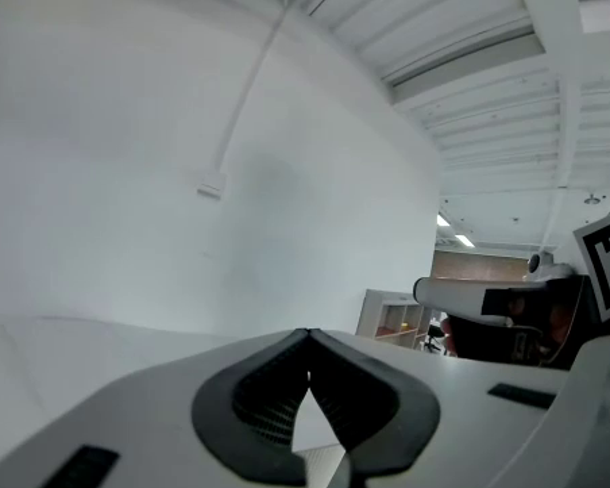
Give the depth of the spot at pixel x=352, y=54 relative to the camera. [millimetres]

Estimated at 1088 mm.

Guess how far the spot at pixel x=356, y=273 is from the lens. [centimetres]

119.7 cm or so.

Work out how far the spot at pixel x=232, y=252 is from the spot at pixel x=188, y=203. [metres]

Around 0.255 m, point to point.

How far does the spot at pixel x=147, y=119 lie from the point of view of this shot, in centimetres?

About 56.2 cm from the camera.

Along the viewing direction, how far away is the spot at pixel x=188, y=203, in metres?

Around 0.686 m.

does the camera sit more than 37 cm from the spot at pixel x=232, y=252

yes

